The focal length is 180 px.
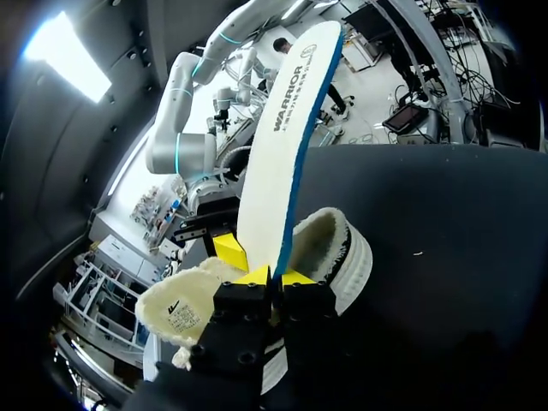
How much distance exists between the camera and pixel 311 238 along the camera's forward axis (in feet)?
0.463

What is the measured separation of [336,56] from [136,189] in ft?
16.974

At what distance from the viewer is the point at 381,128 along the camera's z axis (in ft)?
4.656

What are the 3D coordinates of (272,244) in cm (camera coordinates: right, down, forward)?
(-0.2, 2.6, 10.6)

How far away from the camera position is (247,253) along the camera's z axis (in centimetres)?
14.5

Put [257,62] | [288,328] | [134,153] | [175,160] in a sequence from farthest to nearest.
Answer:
[134,153] → [257,62] → [175,160] → [288,328]

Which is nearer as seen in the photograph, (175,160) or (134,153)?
(175,160)

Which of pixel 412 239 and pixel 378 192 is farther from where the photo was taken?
pixel 378 192

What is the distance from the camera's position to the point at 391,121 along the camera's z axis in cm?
80.1

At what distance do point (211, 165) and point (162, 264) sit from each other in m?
4.117

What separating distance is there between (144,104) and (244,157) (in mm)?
3987

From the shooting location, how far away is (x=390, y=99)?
5.001 feet

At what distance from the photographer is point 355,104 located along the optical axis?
6.833 ft

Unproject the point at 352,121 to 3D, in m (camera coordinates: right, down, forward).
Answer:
(0.924, -0.968, 1.893)

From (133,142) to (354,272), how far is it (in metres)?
4.985

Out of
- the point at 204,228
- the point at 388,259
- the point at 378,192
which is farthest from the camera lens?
the point at 204,228

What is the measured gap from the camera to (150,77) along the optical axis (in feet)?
8.634

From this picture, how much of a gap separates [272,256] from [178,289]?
3.40 inches

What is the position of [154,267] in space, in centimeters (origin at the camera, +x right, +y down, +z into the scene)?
(-273.7, 149.7, 322.8)

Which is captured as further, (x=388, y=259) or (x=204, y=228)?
(x=204, y=228)

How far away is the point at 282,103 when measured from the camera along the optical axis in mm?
115

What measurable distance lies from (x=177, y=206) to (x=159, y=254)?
1.254 meters

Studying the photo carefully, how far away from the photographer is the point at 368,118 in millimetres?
1663
